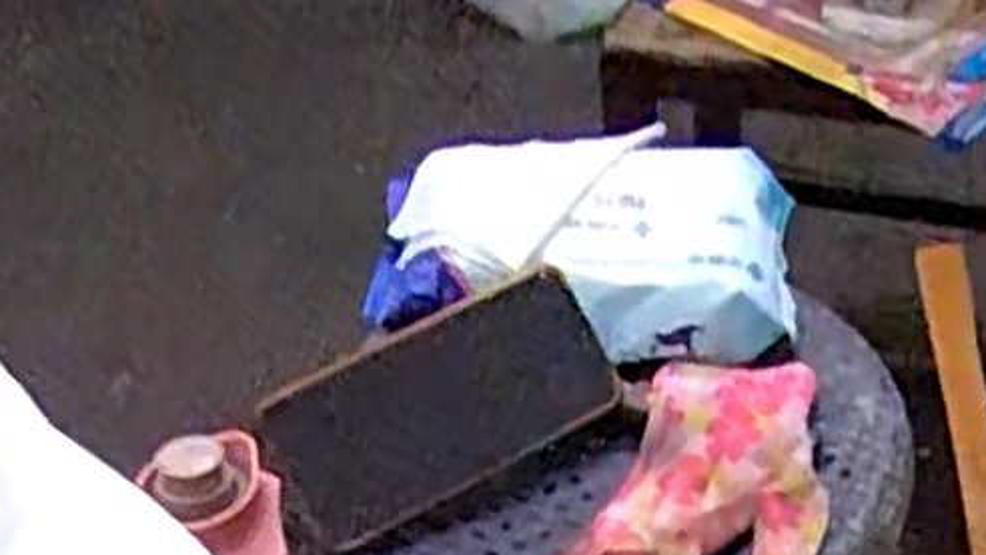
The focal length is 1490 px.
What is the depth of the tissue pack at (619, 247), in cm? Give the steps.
Edge pixels: (361, 304), (793, 293)
Actual span ≈ 21.8 cm
Span in pixels = √((793 - 361)² + (304 - 293)²) = 432 px
Distance from the camera = focal length · actual span / span in pixels = 1490 · 21.8 / 432 = 75.2 cm
